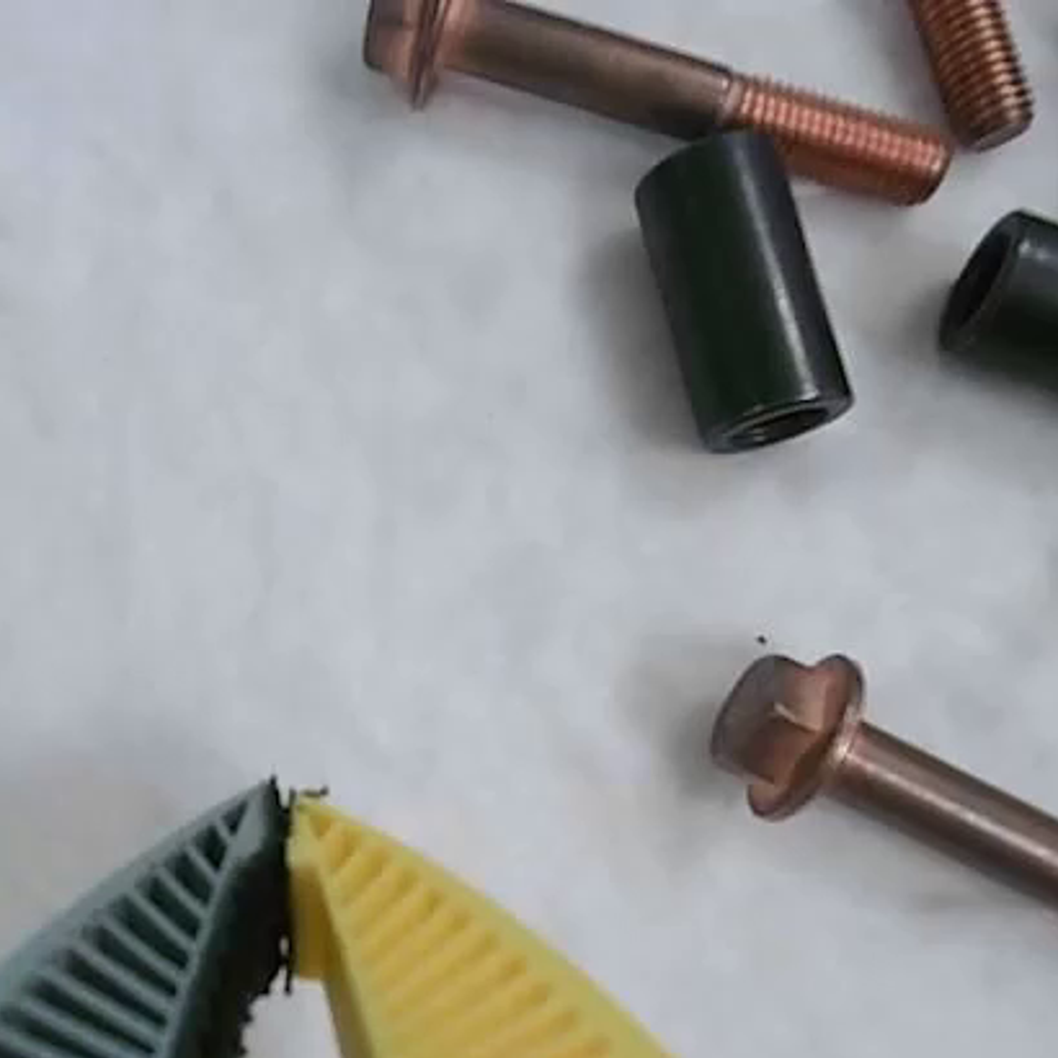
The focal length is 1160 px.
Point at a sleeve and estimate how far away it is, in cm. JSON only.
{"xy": [741, 290], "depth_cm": 13.0}
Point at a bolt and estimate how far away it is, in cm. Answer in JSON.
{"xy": [943, 814], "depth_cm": 12.4}
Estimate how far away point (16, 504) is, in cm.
14.5
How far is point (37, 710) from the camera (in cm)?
14.1
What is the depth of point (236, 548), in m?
0.143
